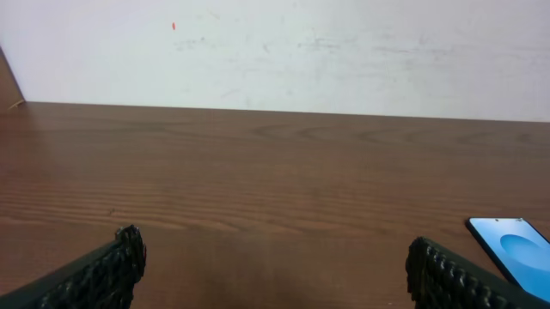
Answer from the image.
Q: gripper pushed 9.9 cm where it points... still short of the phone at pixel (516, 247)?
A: yes
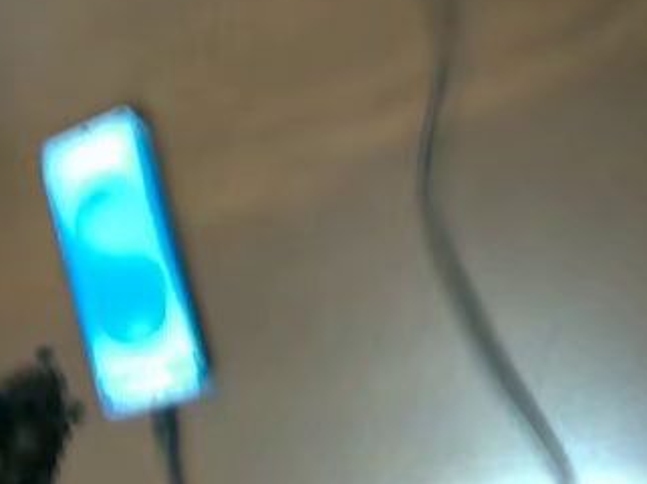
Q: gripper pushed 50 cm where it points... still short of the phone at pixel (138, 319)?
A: no
